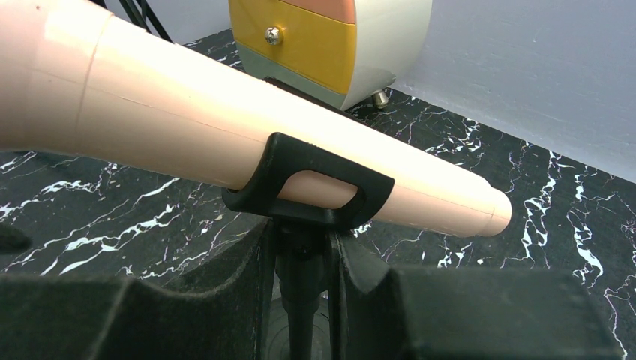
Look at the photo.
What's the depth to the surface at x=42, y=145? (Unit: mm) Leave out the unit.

68

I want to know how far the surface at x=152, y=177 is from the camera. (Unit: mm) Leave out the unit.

413

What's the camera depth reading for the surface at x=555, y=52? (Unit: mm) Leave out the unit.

436

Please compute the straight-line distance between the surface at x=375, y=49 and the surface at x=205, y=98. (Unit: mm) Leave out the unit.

342

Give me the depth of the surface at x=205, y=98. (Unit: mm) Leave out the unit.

76

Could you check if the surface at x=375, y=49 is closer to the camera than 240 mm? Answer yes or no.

No.

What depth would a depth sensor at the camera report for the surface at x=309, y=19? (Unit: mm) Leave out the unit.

361

